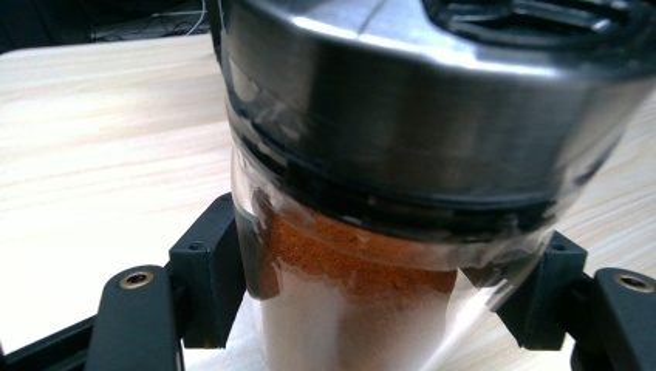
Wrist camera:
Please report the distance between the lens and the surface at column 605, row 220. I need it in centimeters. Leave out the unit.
26.4
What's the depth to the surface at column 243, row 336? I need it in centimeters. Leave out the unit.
17.1
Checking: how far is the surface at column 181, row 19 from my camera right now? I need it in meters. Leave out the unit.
1.870
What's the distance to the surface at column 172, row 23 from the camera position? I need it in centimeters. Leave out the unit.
185.9
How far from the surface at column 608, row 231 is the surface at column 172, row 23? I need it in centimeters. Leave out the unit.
215.1
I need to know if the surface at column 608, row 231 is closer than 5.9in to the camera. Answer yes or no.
No.
